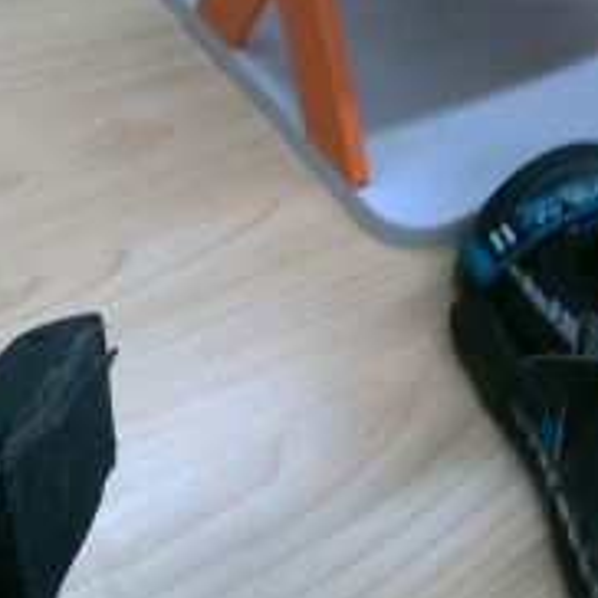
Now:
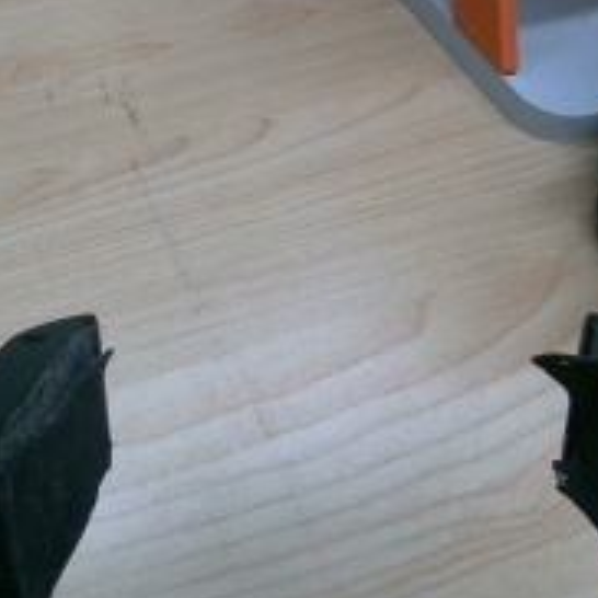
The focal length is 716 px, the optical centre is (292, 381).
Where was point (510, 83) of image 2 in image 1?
[363, 197]
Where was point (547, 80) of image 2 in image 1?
[400, 189]
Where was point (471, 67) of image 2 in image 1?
[327, 178]
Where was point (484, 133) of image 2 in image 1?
[342, 247]
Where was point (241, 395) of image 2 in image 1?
[88, 567]
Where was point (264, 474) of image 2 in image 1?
out of view
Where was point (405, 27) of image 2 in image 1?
[264, 139]
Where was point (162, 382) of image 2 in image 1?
hidden
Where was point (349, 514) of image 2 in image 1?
out of view
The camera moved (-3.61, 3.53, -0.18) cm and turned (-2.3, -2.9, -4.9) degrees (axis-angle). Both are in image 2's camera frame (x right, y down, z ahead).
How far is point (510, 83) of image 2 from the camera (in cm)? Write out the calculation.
Same point in image 1: (363, 197)
Lens distortion: small
Corrected for the turn = (363, 197) rotated by (2.3, 2.9, 4.9) degrees = (418, 173)
Shift in x = 418 - 510 = -92 px
Pixels from centre = 418 - 292 = 126 px
Depth = (focal length * move right - pixels from centre * move ahead) / shift = (716 * (-3.61) - 126 * (-0.18)) / (-92) = (-2584.76 - (-22.68)) / (-92) = -2562.08 / (-92) = 27.8 cm
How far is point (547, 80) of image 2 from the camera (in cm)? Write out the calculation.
Same point in image 1: (400, 189)
Lens distortion: small
Corrected for the turn = (400, 189) rotated by (2.3, 2.9, 4.9) degrees = (456, 168)
Shift in x = 456 - 547 = -91 px
Pixels from centre = 456 - 292 = 164 px
Depth = (focal length * move right - pixels from centre * move ahead) / shift = (716 * (-3.61) - 164 * (-0.18)) / (-91) = (-2584.76 - (-29.52)) / (-91) = -2555.24 / (-91) = 28.1 cm
